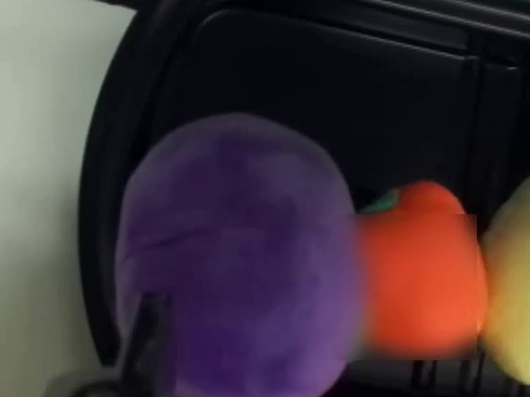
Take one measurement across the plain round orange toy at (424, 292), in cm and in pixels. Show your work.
Physical size ≈ 5.4 cm
Edges: (418, 182), (429, 358)
Apparent size = sqrt((429 - 418)^2 + (358 - 182)^2) = 176 px
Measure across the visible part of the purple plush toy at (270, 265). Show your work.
Physical size ≈ 6.4 cm
Edges: (115, 272), (360, 261)
Apparent size = sqrt((360 - 115)^2 + (272 - 261)^2) = 245 px
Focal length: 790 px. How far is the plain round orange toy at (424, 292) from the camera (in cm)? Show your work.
Depth = focal length * physical size / apparent size = 790 * 5.4 / 176 = 24.2 cm
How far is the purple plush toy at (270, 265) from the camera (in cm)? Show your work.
Depth = focal length * physical size / apparent size = 790 * 6.4 / 245 = 20.6 cm
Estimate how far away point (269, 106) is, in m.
0.28
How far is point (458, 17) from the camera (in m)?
0.27
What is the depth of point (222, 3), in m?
0.26
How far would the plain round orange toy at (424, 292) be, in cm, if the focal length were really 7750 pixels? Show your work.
Depth = focal length * physical size / apparent size = 7750 * 5.4 / 176 = 237.8 cm
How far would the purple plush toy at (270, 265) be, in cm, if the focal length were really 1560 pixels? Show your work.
Depth = focal length * physical size / apparent size = 1560 * 6.4 / 245 = 40.8 cm
